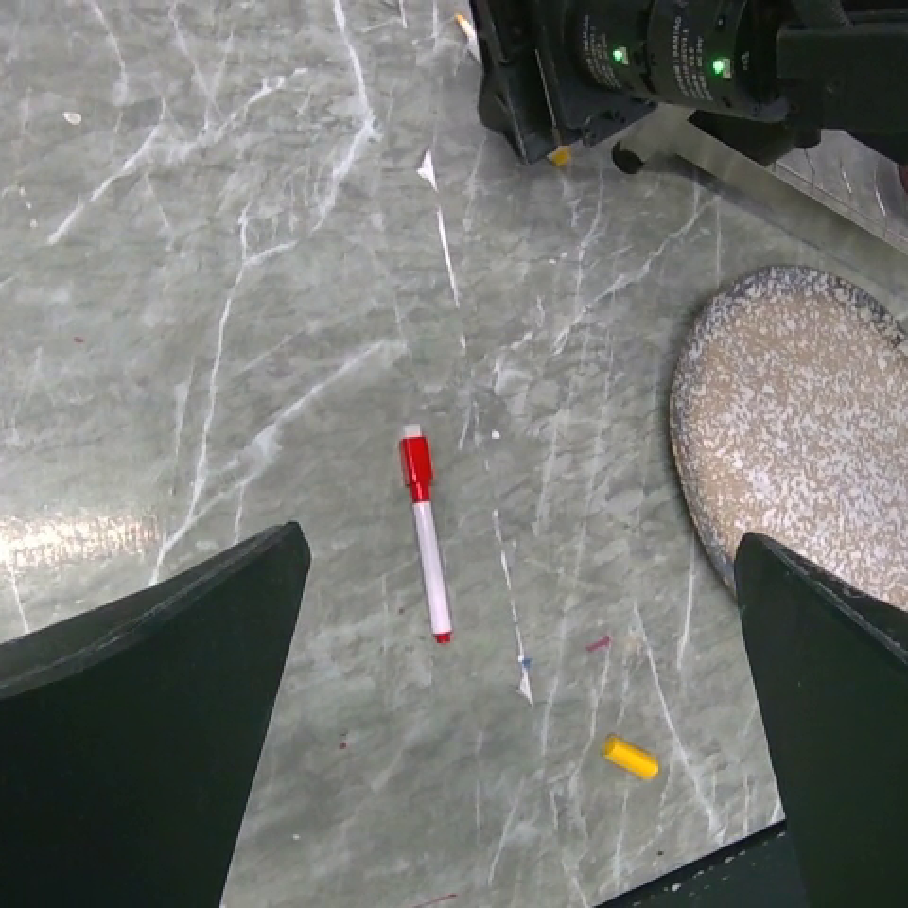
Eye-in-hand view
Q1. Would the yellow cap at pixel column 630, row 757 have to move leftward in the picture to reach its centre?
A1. yes

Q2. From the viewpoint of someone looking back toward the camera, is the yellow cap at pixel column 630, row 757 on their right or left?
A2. left

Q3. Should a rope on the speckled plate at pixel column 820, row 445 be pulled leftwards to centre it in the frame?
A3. yes

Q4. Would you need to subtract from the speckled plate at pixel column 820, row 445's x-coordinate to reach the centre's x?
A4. yes

